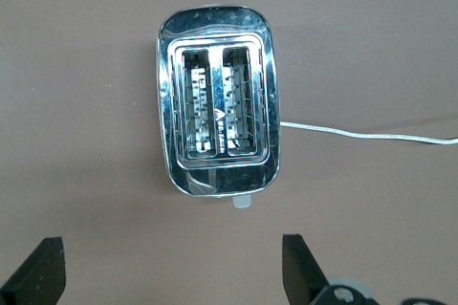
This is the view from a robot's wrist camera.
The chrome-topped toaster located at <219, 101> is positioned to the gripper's right.
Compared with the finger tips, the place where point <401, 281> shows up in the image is lower.
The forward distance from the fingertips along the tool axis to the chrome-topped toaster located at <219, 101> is 32 centimetres.
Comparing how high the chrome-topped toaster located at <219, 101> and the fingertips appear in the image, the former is higher.
